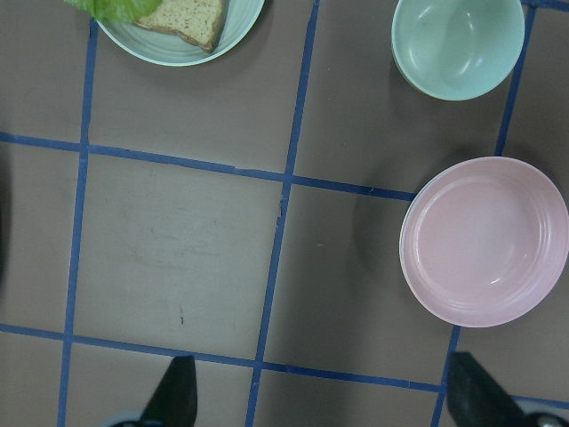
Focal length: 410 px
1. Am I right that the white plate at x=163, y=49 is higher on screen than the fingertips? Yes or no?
Yes
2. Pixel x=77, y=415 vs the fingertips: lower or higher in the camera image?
Lower
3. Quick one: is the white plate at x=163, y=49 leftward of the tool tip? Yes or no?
Yes
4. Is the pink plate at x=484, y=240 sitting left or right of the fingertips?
Right
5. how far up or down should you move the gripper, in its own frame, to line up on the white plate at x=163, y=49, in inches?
Up: 8.3 in
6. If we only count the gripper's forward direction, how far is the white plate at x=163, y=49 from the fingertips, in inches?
12.7 in
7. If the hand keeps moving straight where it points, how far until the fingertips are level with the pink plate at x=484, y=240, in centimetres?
33.9 cm
